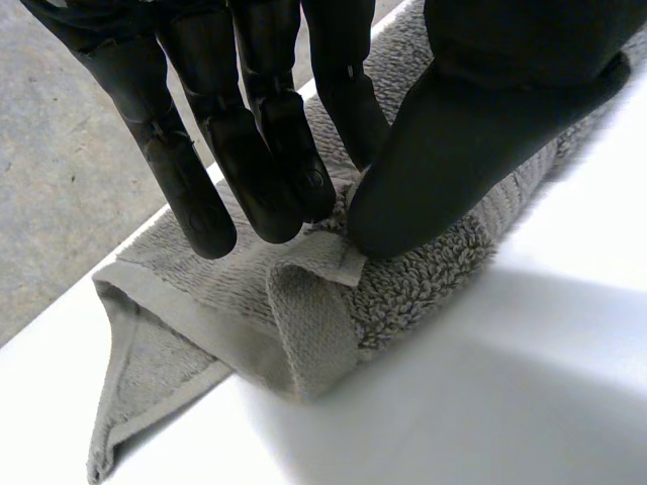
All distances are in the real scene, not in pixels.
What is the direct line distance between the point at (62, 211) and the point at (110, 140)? That's roughly 11.1 centimeters.
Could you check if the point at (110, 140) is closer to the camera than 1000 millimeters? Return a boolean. true
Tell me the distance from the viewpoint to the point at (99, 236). Somewhere near 53.2 centimeters.
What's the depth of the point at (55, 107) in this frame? Maybe 48.9 centimeters.
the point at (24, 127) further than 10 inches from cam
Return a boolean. true
